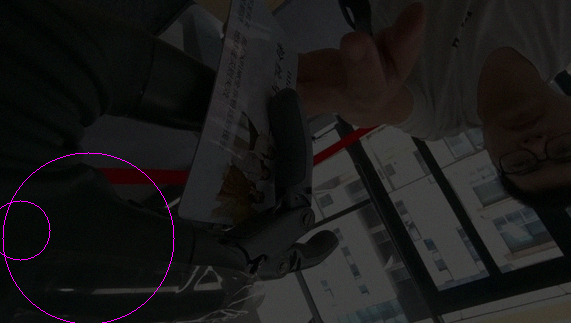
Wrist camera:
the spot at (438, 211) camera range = 315 cm.
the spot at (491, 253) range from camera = 286 cm.
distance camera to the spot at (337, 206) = 378 cm.
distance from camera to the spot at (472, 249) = 295 cm.
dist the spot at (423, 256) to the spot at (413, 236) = 23 cm.
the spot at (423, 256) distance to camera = 316 cm.
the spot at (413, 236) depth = 324 cm.
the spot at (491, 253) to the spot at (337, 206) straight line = 168 cm.
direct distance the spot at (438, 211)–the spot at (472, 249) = 48 cm.
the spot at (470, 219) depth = 299 cm.
